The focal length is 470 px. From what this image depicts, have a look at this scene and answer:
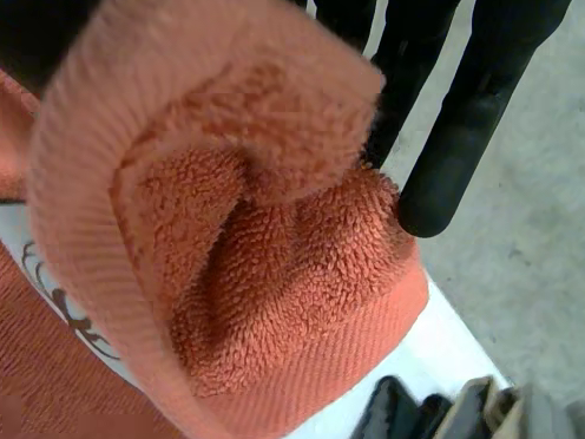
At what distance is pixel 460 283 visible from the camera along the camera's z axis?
61.8 centimetres

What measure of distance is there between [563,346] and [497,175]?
22.6cm

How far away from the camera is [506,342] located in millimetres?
605

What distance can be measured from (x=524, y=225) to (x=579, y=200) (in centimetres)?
6.5

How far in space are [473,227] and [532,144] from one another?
12.0 centimetres

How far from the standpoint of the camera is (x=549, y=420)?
31.1 centimetres

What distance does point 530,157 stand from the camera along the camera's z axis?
551 millimetres

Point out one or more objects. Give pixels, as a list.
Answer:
- white label (39,267)

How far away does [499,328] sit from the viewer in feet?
1.987

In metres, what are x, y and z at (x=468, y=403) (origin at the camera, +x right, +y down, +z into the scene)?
(0.131, 0.137, 0.347)

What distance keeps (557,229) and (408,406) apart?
0.325 metres

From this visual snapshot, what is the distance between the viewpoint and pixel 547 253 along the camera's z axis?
0.562 m

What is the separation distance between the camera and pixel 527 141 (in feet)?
1.801

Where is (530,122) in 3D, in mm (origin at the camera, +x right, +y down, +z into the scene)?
(276, -113, 544)

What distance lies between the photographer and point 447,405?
351mm
